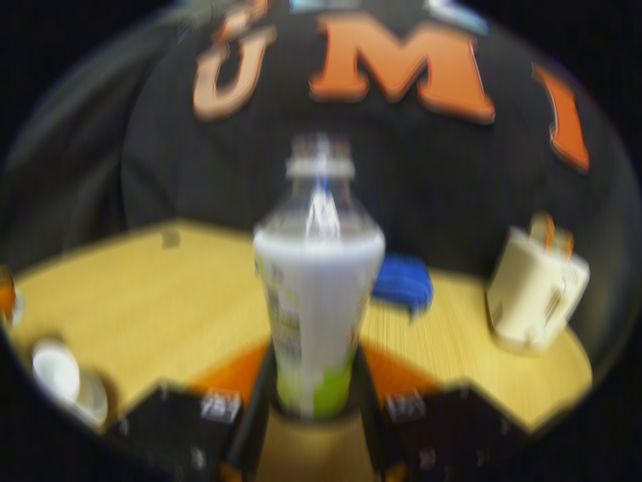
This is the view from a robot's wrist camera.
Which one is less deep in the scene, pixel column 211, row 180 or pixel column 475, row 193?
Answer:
Pixel column 475, row 193
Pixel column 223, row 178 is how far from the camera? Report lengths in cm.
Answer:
48 cm
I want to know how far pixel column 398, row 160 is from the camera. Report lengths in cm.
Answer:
35 cm
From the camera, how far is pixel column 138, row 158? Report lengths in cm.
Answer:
46 cm
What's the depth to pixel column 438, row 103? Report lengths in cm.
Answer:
28 cm
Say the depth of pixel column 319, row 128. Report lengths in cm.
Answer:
38 cm
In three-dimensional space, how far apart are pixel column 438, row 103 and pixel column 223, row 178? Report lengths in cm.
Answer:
49 cm
